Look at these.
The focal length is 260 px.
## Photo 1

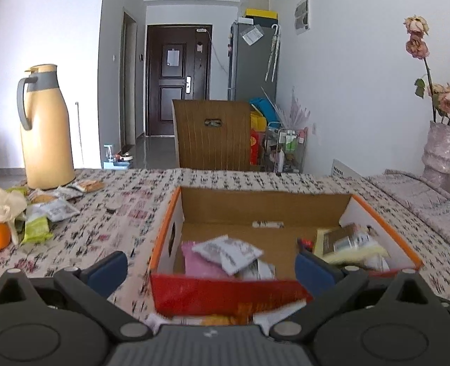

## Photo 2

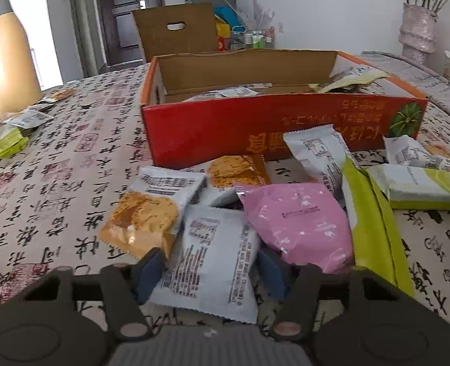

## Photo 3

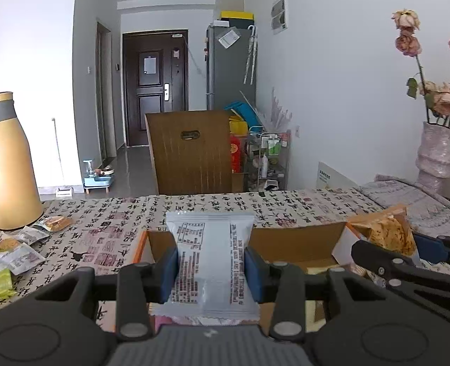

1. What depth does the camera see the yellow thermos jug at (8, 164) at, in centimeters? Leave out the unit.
42.5
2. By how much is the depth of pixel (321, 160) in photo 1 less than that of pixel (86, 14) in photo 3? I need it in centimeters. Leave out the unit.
39.6
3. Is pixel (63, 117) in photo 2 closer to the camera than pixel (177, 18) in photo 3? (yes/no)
Yes
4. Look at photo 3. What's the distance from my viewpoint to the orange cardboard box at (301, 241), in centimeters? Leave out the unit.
40.4
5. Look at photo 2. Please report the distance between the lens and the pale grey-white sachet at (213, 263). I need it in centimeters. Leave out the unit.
14.5
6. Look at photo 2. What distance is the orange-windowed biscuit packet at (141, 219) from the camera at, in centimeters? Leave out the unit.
17.4
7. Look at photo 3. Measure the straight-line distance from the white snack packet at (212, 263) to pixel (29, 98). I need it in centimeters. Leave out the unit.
298.9
